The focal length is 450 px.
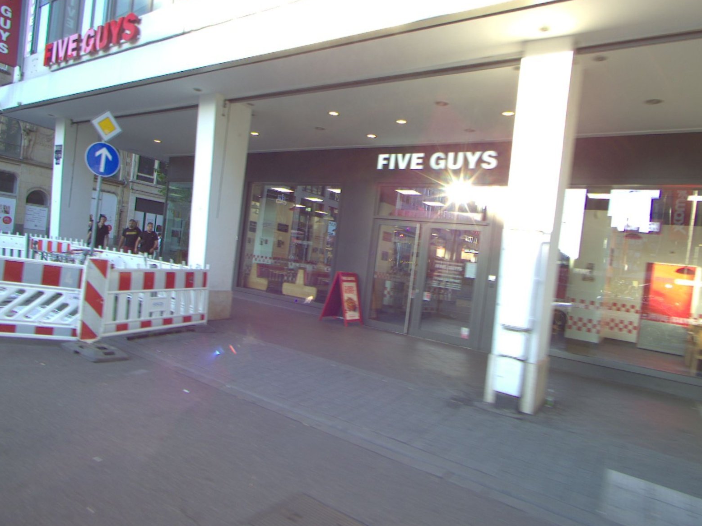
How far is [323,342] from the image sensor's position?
784cm

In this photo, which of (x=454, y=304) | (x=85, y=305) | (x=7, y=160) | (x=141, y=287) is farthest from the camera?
(x=7, y=160)

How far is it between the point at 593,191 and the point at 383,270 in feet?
20.1

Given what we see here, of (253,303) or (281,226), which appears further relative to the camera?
(281,226)

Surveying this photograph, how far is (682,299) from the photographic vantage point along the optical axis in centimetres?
1101

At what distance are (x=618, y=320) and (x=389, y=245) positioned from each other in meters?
6.60

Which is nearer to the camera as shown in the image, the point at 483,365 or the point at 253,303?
the point at 483,365

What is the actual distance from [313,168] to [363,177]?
5.34ft

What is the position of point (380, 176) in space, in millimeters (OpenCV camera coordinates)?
(678, -1936, 10411)

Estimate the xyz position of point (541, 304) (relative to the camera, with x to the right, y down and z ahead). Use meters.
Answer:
(2.16, 0.46, 5.08)

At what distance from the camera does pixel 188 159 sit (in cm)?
1442

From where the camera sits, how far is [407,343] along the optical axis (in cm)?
881

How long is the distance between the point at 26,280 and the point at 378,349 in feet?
16.9

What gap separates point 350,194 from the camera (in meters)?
10.9

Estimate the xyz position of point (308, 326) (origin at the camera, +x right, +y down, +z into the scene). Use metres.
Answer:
(-0.90, 1.28, 9.25)

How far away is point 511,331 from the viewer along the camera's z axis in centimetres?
509

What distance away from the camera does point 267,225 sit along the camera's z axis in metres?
16.3

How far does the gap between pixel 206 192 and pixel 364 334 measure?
4128mm

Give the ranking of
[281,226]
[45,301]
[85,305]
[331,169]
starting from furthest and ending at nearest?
[281,226], [331,169], [45,301], [85,305]

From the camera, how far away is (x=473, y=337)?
9.02m

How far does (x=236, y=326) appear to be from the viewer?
27.1ft

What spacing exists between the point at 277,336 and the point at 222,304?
1.62 meters
